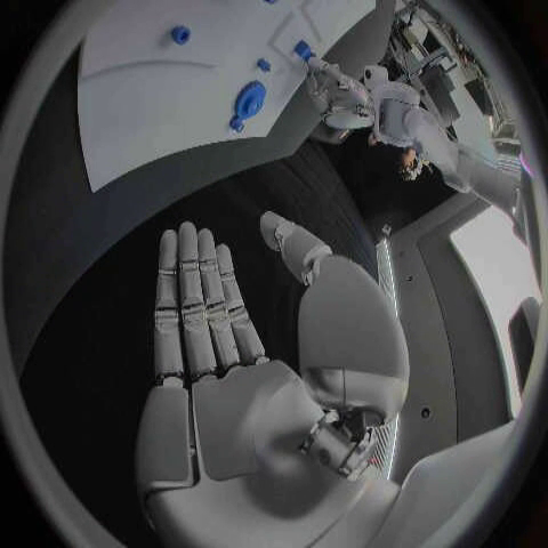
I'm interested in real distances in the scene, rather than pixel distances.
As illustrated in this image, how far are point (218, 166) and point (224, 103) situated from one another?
0.157 meters

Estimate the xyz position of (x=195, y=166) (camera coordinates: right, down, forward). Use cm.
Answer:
(-14.1, -16.3, 24.9)

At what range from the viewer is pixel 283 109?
12.16 inches

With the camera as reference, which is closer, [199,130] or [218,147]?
[199,130]

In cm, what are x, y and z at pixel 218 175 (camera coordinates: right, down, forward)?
(-12.9, -19.9, 35.0)

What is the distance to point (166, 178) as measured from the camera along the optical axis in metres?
0.203

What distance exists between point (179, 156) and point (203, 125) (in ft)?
0.183

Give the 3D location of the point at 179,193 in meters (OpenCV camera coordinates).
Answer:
(-0.184, -0.131, 0.270)

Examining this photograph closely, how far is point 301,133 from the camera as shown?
566 mm

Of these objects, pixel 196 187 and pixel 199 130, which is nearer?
pixel 199 130

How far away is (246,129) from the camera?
0.271 meters

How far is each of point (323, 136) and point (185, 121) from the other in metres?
1.555

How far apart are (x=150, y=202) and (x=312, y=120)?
2.110ft

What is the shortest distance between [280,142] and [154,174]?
0.461 m

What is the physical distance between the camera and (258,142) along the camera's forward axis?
372 millimetres

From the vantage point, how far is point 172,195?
254 millimetres

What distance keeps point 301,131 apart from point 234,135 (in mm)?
450

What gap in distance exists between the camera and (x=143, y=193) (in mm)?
178

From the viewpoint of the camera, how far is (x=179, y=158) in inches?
7.72

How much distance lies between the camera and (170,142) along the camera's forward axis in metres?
0.153
